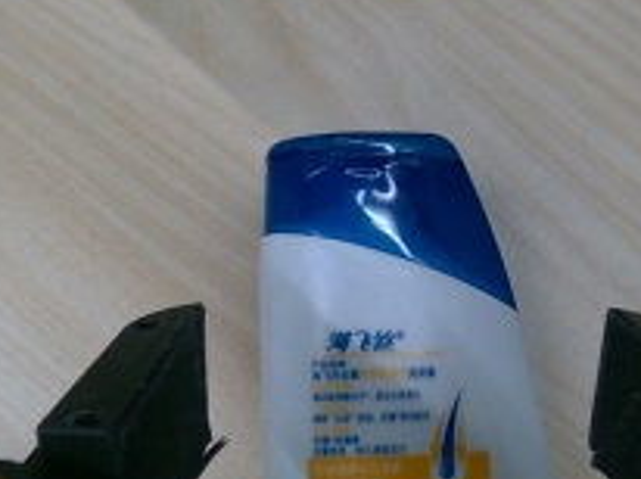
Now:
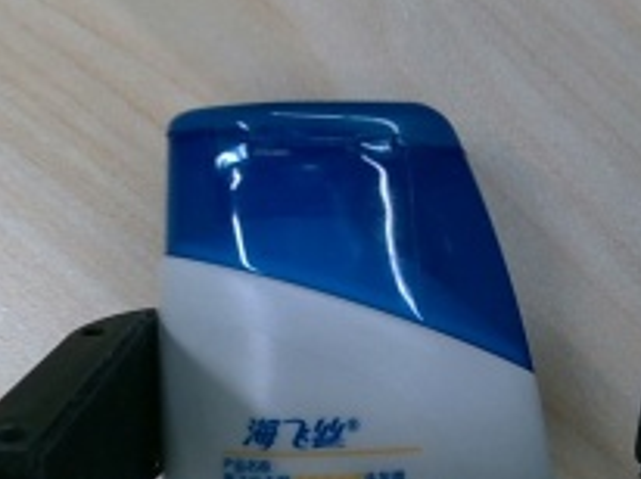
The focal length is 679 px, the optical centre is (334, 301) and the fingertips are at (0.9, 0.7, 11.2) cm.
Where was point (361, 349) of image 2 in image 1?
[403, 286]
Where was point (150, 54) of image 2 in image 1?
[237, 115]
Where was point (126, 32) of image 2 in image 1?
[220, 100]
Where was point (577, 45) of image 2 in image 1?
[535, 107]
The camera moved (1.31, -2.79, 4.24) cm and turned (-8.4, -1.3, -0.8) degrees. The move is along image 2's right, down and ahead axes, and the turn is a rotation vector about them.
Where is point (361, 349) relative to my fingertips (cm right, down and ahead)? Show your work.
Same point in image 1: (403, 286)
Lens distortion: small
Without the rotation = (403, 286) rotated by (8.4, 1.3, 0.8) degrees = (421, 186)
Shift in y = 186 - 349 = -163 px
Pixels from centre = 186 - 301 = -115 px
Depth = (focal length * move down - pixels from centre * move ahead) / shift = (679 * (-2.79) - (-115) * 4.24) / (-163) = (-1894.41 - (-487.6)) / (-163) = -1406.81 / (-163) = 8.6 cm
Right of the camera = (x - centre x) * depth / focal length = (361 - 334) * 8.6 / 679 = 0.3 cm
Down from the camera = (y - centre y) * depth / focal length = (349 - 301) * 8.6 / 679 = 0.6 cm
From the fingertips = (right, down, depth) - fingertips = (0.3, 0.6, 8.6) - (0.9, 0.7, 11.2) = (-0.6, -0.1, -2.6) cm
If I closed now, would that point be between the fingertips? maybe
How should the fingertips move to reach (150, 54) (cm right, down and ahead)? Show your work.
Same point in image 1: (237, 115)
Lens distortion: small
Without the rotation = (237, 115) rotated by (8.4, 1.3, 0.8) degrees = (251, 2)
Shift in x = 251 - 150 = 101 px
Pixels from centre = 251 - 334 = -83 px
Depth = (focal length * move right - pixels from centre * move ahead) / shift = (679 * 1.31 - (-83) * 4.24) / 101 = (889.49 - (-351.92)) / 101 = 1241.41 / 101 = 12.3 cm
Right of the camera = (x - centre x) * depth / focal length = (150 - 334) * 12.3 / 679 = -3.3 cm
Down from the camera = (y - centre y) * depth / focal length = (54 - 301) * 12.3 / 679 = -4.5 cm
From the fingertips = (right, down, depth) - fingertips = (-3.3, -4.5, 12.3) - (0.9, 0.7, 11.2) = (-4.2, -5.2, 1.1) cm
If I closed now, would that point be between the fingertips? no
